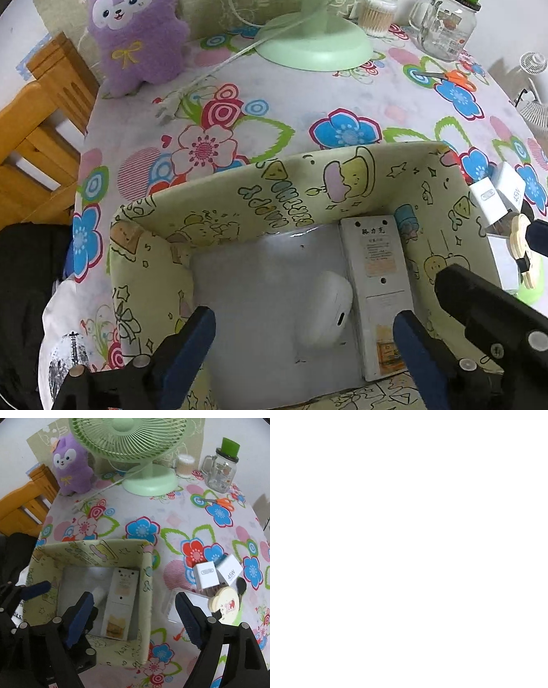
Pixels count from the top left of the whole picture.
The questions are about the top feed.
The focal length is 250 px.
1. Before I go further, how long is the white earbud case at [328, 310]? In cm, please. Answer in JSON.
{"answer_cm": 5.5}
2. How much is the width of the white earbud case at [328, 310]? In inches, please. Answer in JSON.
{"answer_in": 1.2}
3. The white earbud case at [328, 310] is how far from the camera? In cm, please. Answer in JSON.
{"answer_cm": 16.8}
